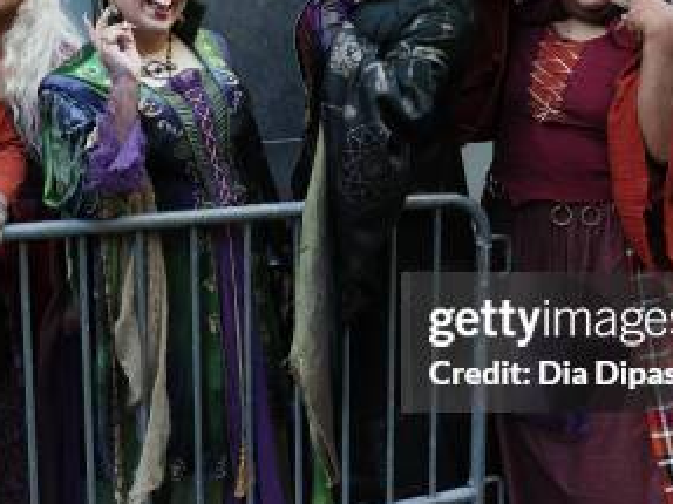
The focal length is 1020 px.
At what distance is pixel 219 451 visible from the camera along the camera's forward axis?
256 centimetres

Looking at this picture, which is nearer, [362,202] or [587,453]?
[362,202]

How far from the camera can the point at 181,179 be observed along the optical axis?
241cm

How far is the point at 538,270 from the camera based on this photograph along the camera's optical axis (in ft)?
9.21

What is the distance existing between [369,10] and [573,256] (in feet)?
2.79

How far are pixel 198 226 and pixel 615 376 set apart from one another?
47.2 inches

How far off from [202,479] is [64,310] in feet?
1.75

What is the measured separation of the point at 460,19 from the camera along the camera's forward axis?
2428 mm

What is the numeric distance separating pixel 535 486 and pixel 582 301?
1.81 ft

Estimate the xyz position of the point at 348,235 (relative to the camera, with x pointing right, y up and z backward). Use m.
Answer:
(0.03, 0.04, -2.44)

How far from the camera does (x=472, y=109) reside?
9.31 feet

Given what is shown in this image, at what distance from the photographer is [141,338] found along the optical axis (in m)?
2.38

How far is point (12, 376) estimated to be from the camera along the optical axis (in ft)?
8.58

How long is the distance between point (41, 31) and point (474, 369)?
1465 mm

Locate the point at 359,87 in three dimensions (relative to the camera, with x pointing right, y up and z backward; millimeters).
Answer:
(53, 375, -2323)

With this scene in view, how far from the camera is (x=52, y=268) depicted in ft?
8.40

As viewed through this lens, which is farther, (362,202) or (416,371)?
(416,371)

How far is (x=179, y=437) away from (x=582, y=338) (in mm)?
1094

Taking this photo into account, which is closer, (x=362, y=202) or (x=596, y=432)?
(x=362, y=202)

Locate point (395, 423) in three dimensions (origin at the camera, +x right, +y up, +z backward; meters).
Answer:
(0.16, -0.46, -2.81)

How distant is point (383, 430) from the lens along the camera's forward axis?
9.23 feet
